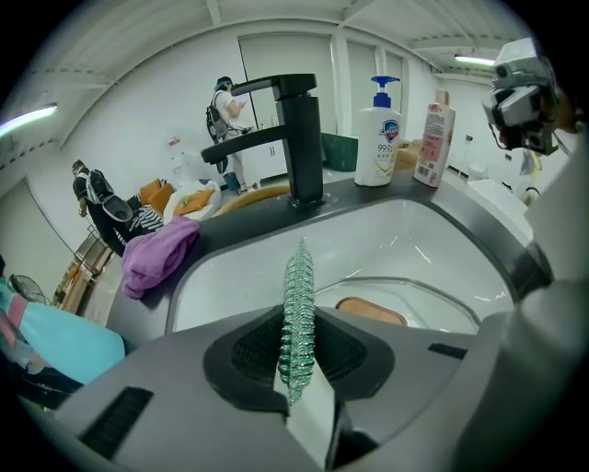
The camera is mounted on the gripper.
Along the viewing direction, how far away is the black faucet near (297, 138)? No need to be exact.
6 inches
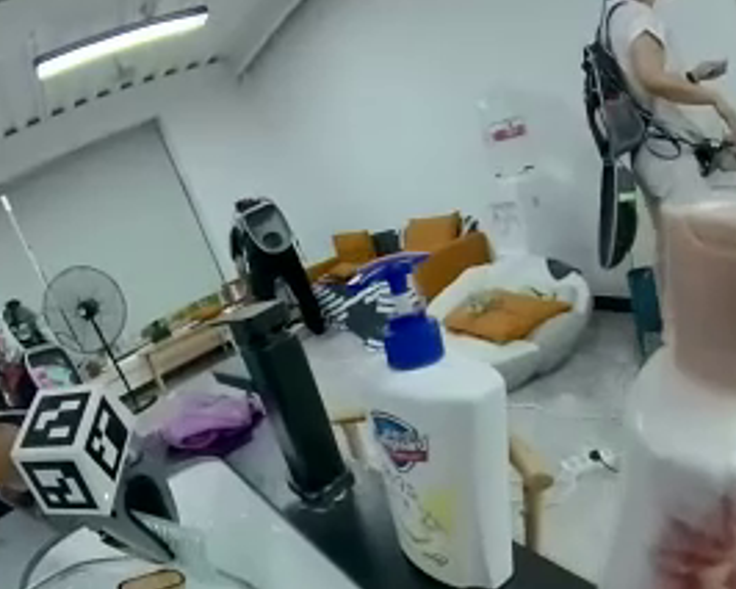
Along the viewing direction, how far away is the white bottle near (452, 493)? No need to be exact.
8 inches
